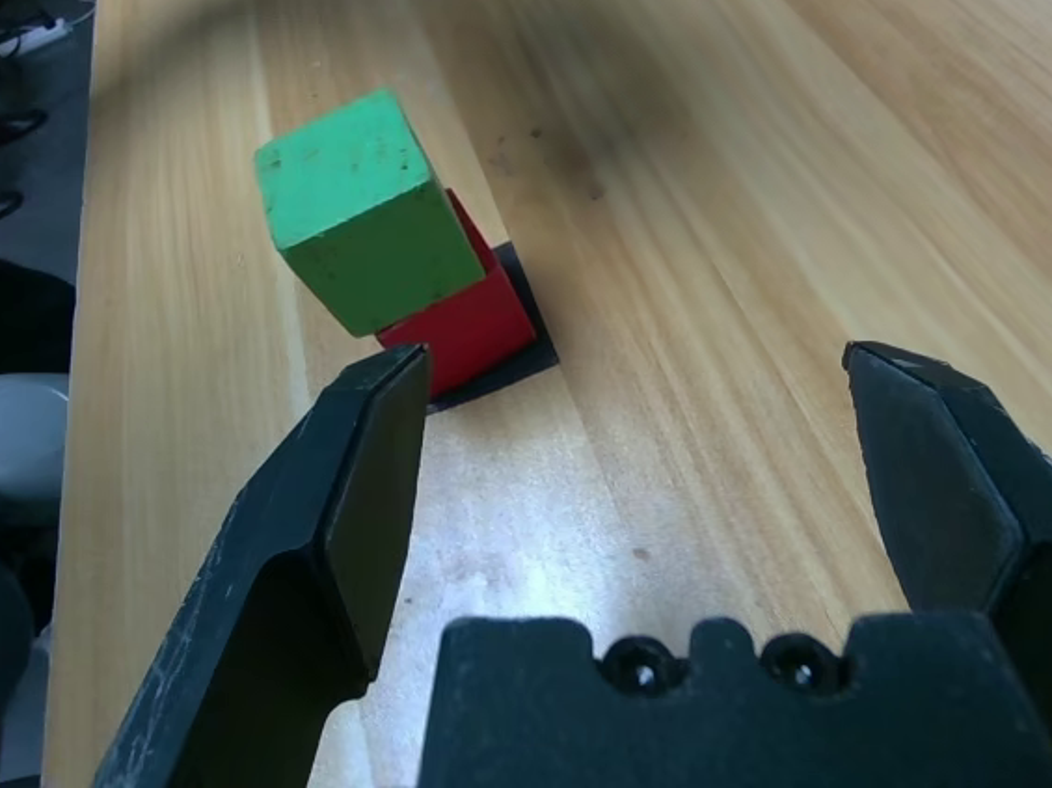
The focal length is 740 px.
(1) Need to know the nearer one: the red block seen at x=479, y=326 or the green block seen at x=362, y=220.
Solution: It looks like the green block is nearer.
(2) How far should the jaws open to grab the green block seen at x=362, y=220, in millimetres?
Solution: Roughly 41 millimetres.
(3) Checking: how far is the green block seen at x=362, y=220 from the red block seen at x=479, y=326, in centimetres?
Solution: Best guess: 5.6 centimetres.
